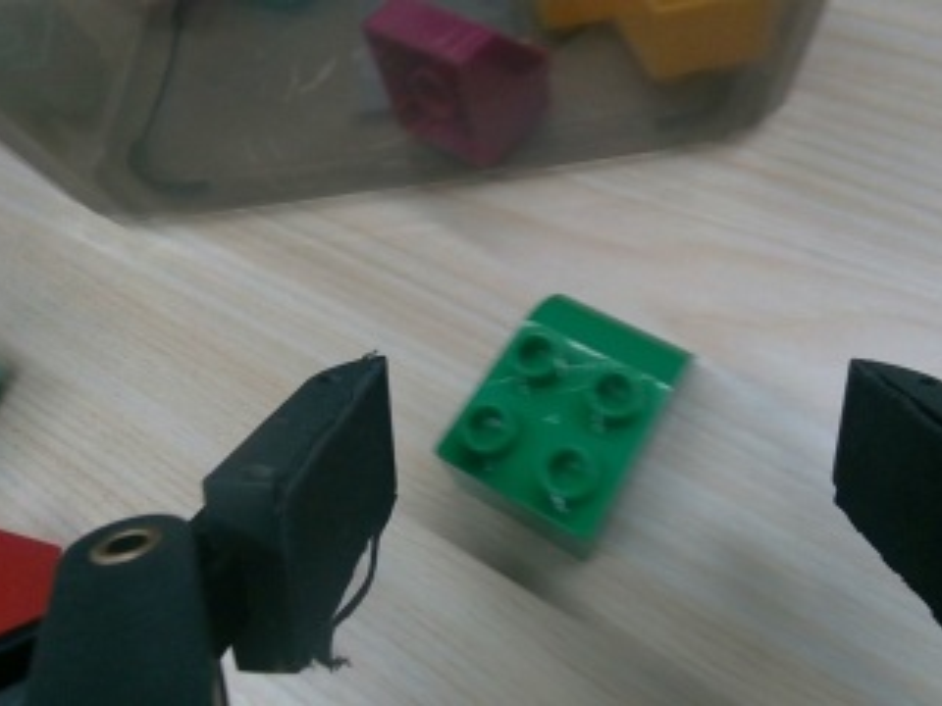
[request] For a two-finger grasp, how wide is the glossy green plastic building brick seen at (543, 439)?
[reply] about 3 centimetres
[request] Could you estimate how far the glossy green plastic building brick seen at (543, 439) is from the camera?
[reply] about 12 centimetres
